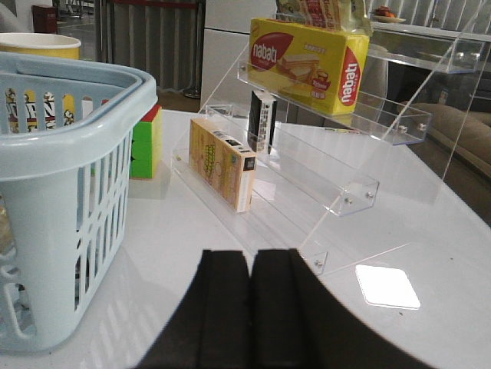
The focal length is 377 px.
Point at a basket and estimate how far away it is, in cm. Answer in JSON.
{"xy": [70, 147], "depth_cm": 20.5}
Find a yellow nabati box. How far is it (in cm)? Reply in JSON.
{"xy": [310, 62], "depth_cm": 46.9}
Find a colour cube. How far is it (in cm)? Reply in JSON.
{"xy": [146, 141], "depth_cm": 54.0}
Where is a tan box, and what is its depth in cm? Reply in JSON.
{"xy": [223, 161], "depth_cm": 51.0}
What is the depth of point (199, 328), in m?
0.078
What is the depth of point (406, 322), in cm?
36.6
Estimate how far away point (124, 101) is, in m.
0.275
